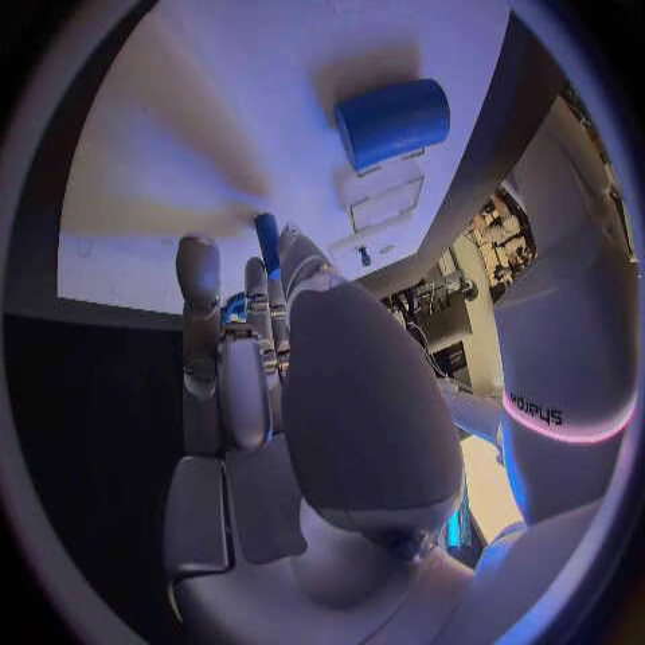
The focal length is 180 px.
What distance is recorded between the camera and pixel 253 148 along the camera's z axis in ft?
0.270

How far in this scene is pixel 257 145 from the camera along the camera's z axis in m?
0.082

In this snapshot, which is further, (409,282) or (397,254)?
(409,282)

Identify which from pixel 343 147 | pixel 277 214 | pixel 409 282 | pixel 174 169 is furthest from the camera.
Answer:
pixel 409 282

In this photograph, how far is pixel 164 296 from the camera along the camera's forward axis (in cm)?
16.3

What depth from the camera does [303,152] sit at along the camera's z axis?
0.096m

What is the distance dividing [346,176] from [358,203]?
2.0 centimetres

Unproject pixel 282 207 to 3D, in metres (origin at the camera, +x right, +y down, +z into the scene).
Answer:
(-0.028, -0.072, 0.133)

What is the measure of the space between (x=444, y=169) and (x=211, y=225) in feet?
0.710

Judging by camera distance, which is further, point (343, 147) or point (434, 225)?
point (434, 225)

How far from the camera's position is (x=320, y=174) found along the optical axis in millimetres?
115

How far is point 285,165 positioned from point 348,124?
0.161ft

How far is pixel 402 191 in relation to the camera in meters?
0.126

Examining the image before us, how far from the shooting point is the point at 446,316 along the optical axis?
4.285 feet

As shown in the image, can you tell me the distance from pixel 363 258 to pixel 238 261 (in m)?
0.149

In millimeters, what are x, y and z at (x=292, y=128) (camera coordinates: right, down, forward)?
(-14, -86, 80)

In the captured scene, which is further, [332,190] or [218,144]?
[332,190]

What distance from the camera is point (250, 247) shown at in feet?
0.528

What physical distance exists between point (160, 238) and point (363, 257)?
0.214m

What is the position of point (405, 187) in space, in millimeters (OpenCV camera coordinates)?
(70, -86, 122)

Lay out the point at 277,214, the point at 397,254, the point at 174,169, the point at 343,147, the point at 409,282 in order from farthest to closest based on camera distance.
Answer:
the point at 409,282 > the point at 397,254 > the point at 277,214 > the point at 343,147 > the point at 174,169

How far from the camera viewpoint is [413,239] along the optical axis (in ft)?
0.881

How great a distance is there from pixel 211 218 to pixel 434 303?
1.648 meters
